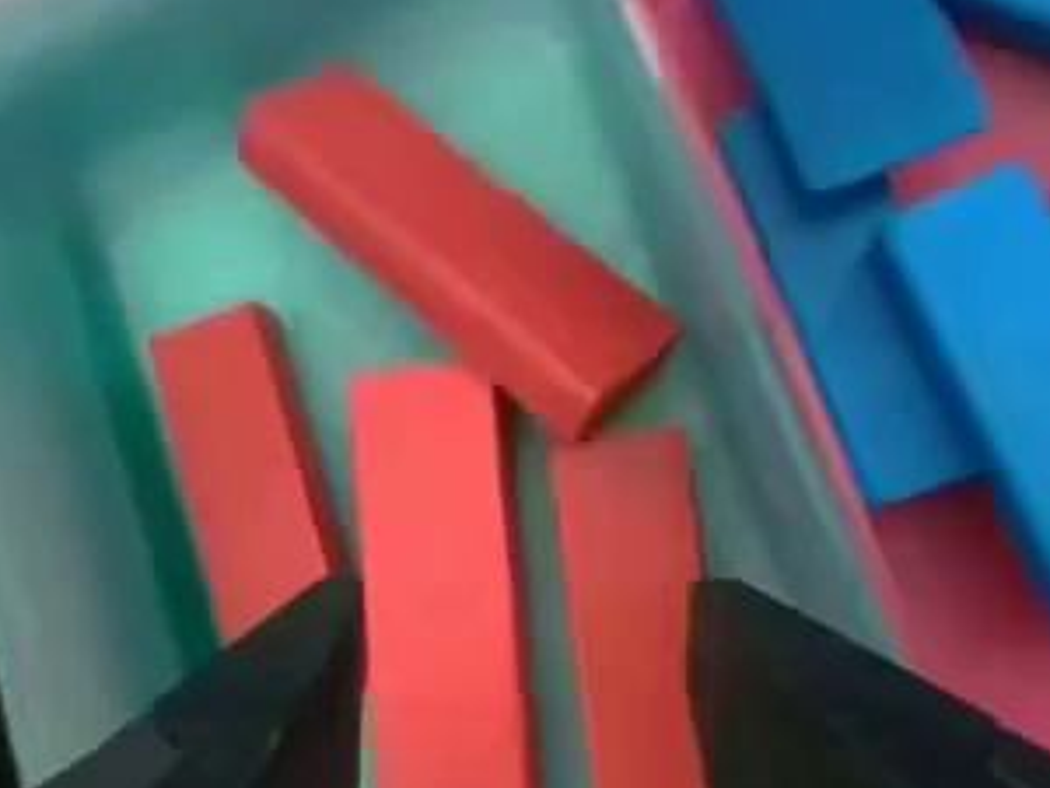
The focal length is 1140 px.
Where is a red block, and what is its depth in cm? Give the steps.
Pixel: (544, 320)
Edge pixels: (403, 299), (495, 184)
Span in pixels = sqrt((495 - 403)^2 + (299 - 184)^2) = 147 px
Physical span ≈ 2.8 cm
Depth = focal length * physical span / span in pixels = 1140 * 2.8 / 147 = 21.7 cm
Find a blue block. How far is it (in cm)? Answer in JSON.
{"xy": [848, 43], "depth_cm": 19.2}
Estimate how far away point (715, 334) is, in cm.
17.9
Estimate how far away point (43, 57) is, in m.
0.208
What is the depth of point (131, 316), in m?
0.251
